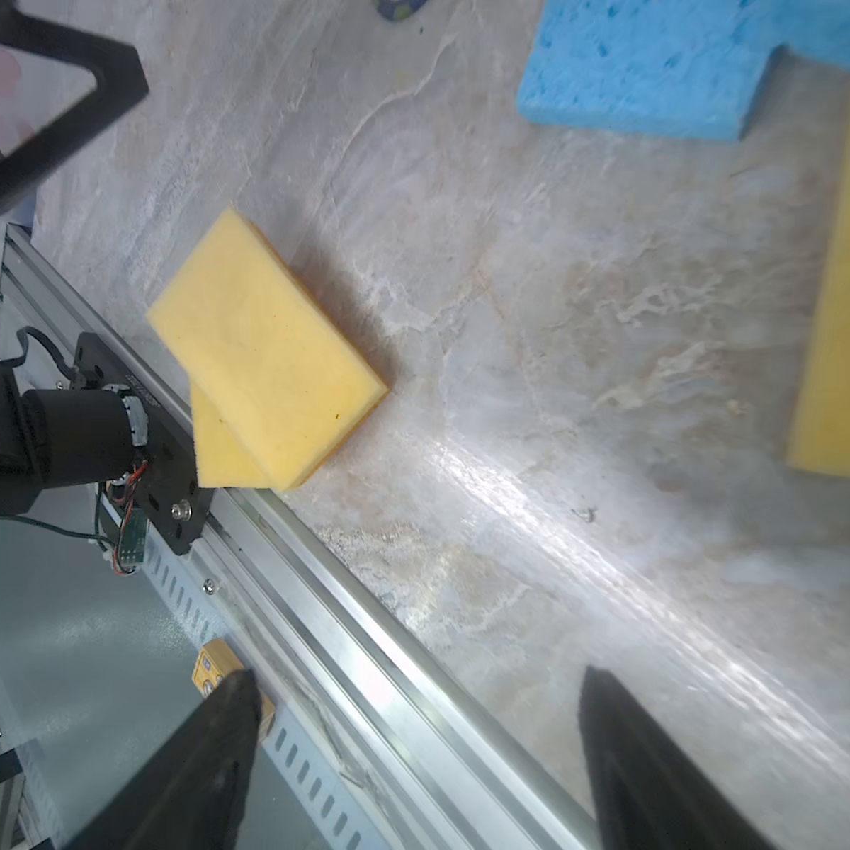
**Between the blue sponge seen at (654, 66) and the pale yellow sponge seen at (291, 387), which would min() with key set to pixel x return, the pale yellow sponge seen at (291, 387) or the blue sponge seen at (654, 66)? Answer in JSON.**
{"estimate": "the pale yellow sponge"}

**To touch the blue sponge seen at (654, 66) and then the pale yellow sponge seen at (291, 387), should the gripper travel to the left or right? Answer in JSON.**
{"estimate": "left"}

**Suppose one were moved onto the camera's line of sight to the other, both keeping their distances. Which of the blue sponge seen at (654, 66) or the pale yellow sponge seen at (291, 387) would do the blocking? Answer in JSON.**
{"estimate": "the blue sponge"}

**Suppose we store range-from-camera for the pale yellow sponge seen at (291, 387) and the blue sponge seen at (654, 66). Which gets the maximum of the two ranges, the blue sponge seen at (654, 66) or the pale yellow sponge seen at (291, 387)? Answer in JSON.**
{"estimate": "the pale yellow sponge"}

